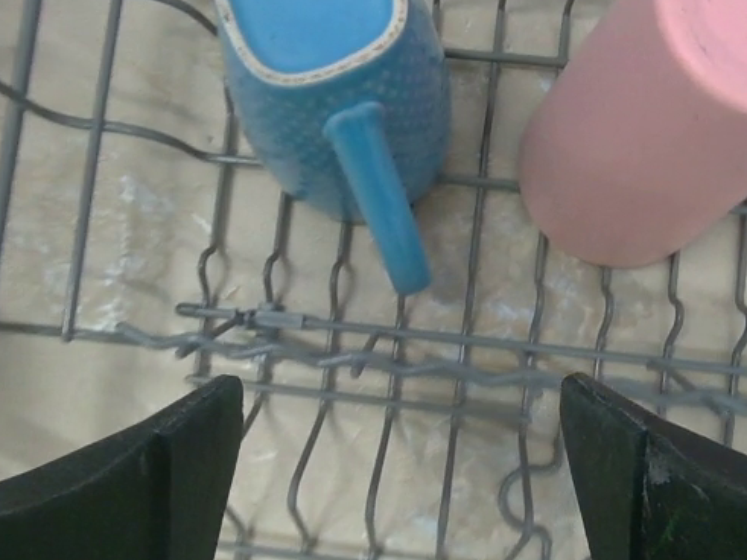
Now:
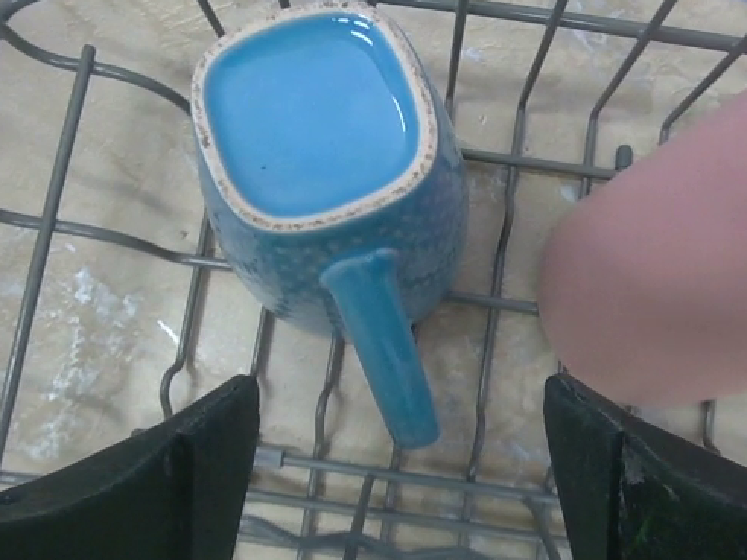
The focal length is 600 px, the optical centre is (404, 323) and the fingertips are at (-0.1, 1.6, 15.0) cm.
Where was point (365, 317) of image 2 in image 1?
[361, 166]
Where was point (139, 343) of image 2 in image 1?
[177, 234]
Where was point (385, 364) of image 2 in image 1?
[380, 207]
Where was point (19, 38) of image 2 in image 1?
out of view
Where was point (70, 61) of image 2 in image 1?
out of view
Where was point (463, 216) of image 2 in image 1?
[447, 104]
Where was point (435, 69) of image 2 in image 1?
out of view
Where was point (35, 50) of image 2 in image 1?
out of view
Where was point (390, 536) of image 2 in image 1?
[397, 386]
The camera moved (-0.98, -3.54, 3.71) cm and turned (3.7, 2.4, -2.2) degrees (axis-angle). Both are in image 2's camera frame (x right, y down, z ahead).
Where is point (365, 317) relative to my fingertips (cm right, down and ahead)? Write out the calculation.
Match in image 1: (361, 166)
Lens distortion: small
Without the rotation = (361, 166) rotated by (-3.7, -2.4, 2.2) degrees = (342, 204)
Parallax in y = 204 - 317 = -113 px
Pixels from centre = 204 - 323 = -119 px
Depth = (focal length * move down - pixels from centre * move ahead) / parallax = (600 * (-3.54) - (-119) * 3.71) / (-113) = (-2124 - (-441.49)) / (-113) = -1682.51 / (-113) = 14.9 cm
Right of the camera = (x - centre x) * depth / focal length = (365 - 404) * 14.9 / 600 = -1.0 cm
Down from the camera = (y - centre y) * depth / focal length = (317 - 323) * 14.9 / 600 = -0.1 cm
Offset = (right, down, depth) - fingertips = (-1.0, -0.1, 14.9) - (-0.1, 1.6, 15.0) = (-0.9, -1.7, -0.1) cm
Between the fingers? maybe
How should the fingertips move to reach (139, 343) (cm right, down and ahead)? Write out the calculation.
Match in image 1: (177, 234)
Lens distortion: small
Without the rotation = (177, 234) rotated by (-3.7, -2.4, 2.2) degrees = (153, 263)
Parallax in y = 263 - 343 = -80 px
Pixels from centre = 263 - 323 = -60 px
Depth = (focal length * move down - pixels from centre * move ahead) / parallax = (600 * (-3.54) - (-60) * 3.71) / (-80) = (-2124 - (-222.6)) / (-80) = -1901.4 / (-80) = 23.8 cm
Right of the camera = (x - centre x) * depth / focal length = (139 - 404) * 23.8 / 600 = -10.5 cm
Down from the camera = (y - centre y) * depth / focal length = (343 - 323) * 23.8 / 600 = 0.8 cm
Offset = (right, down, depth) - fingertips = (-10.5, 0.8, 23.8) - (-0.1, 1.6, 15.0) = (-10.4, -0.8, 8.8) cm
Between the fingers? no
